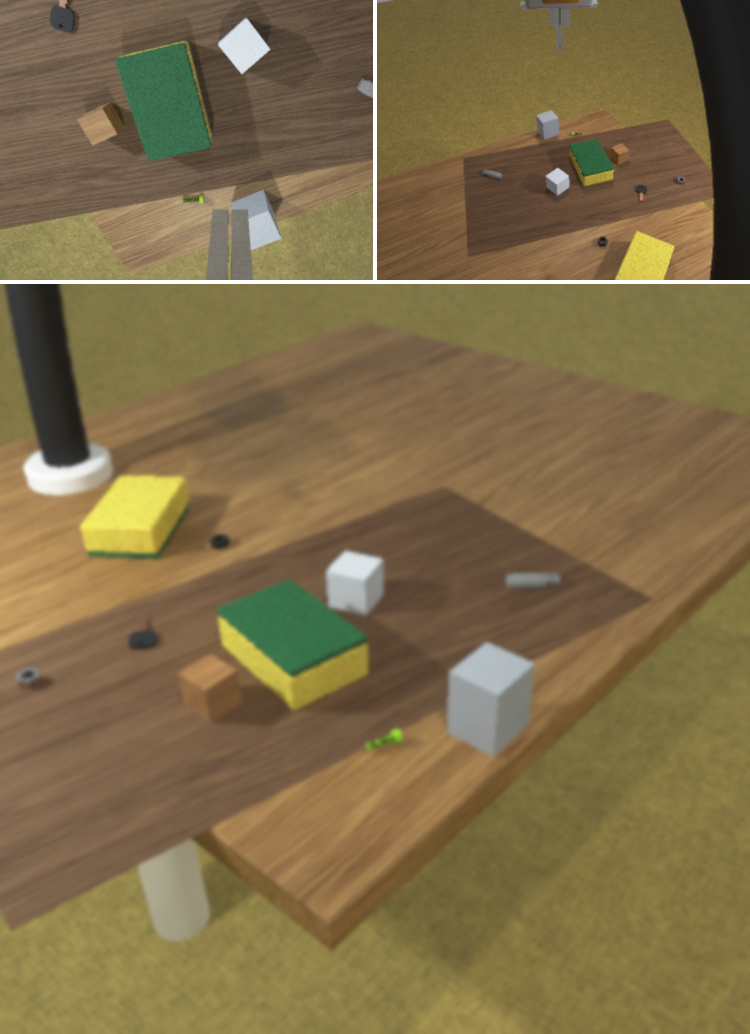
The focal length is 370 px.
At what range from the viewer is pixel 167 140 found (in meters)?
0.395

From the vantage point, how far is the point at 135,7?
15.56 inches

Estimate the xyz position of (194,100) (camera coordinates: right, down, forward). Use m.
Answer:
(0.009, -0.039, 0.379)

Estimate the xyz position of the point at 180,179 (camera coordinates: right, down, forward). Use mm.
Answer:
(-7, 48, 447)

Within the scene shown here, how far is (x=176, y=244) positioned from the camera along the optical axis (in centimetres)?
47.5

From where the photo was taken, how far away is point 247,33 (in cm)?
35.7

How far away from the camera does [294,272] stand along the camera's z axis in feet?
4.512

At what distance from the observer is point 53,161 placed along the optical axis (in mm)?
455

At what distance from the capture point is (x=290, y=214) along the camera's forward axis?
0.447 m

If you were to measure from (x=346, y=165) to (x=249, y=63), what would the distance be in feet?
0.573

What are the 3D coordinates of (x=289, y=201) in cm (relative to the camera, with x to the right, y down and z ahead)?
(12.7, 7.5, 44.2)

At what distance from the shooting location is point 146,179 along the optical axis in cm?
45.1

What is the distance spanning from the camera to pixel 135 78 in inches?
14.91
